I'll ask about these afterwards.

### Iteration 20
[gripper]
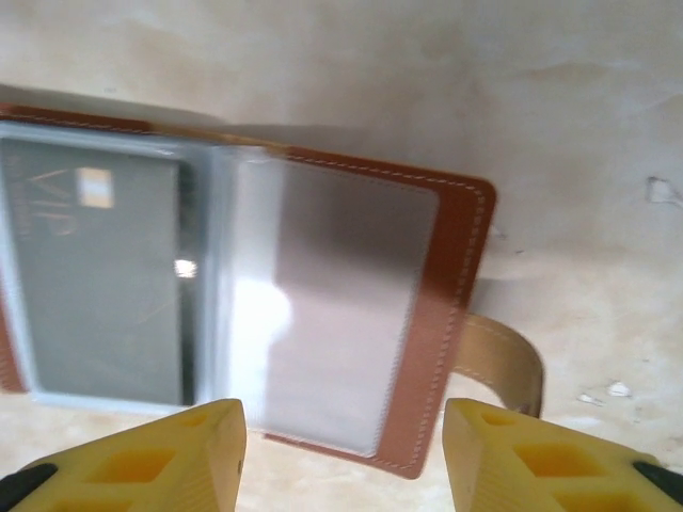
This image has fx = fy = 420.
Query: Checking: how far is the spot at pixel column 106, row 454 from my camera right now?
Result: About 67 mm from the camera.
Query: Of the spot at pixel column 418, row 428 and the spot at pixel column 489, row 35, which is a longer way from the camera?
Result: the spot at pixel column 418, row 428
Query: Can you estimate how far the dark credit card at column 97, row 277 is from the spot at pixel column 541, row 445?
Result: roughly 125 mm
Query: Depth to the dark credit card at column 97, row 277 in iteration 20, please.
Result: The camera is 127 mm from the dark credit card at column 97, row 277 in iteration 20.
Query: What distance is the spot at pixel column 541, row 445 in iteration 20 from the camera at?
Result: 70 mm.

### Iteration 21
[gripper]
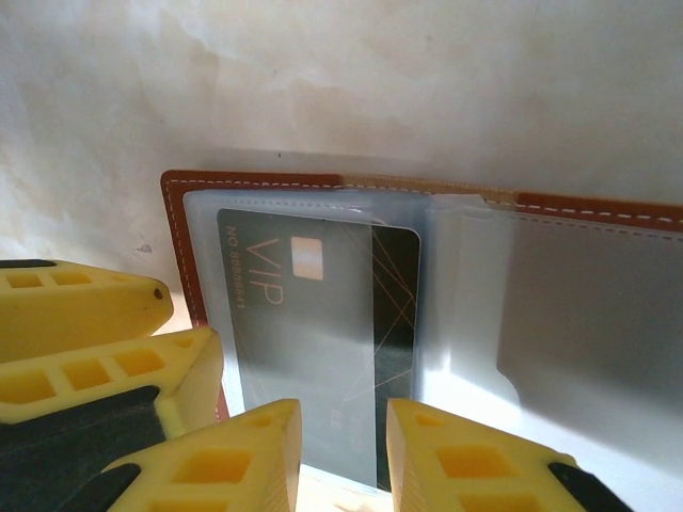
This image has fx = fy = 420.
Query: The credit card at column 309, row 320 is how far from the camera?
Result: It's 113 mm away.
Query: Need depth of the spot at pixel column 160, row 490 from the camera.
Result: Maybe 57 mm.
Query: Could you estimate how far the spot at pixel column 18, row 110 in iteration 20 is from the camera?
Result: That's 122 mm.
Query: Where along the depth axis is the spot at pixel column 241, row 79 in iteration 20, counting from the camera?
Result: Around 119 mm.

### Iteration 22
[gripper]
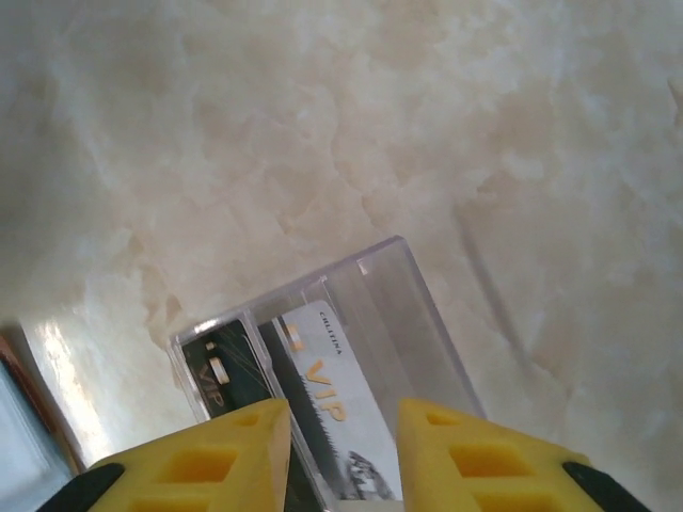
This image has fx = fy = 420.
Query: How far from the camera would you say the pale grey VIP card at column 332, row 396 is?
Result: The pale grey VIP card at column 332, row 396 sits about 169 mm away.
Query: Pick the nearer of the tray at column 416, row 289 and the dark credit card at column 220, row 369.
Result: The closer one is the dark credit card.
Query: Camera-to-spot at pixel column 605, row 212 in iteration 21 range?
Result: The depth is 85 mm.
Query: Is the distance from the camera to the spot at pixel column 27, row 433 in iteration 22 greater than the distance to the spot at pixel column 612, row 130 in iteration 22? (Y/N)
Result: N
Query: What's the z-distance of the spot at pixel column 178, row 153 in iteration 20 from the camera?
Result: It's roughly 113 mm from the lens.
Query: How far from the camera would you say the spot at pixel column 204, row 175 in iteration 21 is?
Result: Depth: 127 mm.
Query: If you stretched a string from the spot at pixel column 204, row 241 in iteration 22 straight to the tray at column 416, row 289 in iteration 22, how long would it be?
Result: 113 mm
